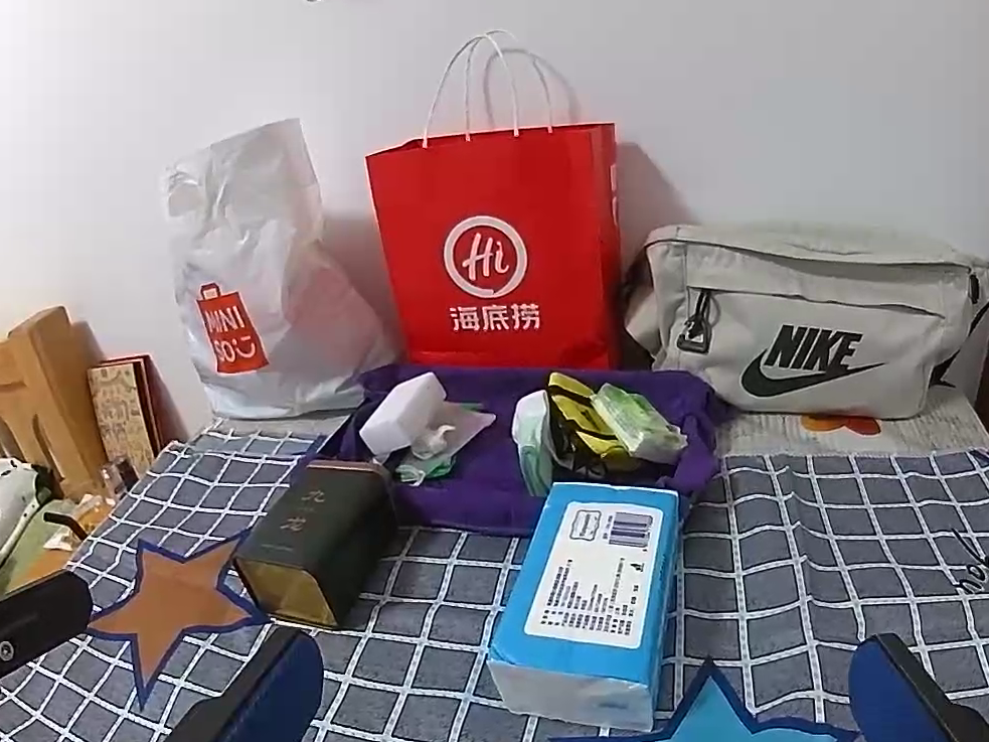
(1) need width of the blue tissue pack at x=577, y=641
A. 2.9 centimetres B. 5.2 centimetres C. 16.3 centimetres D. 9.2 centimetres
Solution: D.
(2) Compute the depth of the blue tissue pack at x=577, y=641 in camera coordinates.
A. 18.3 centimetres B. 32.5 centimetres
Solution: B.
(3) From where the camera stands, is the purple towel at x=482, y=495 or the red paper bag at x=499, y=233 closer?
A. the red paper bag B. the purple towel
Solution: B.
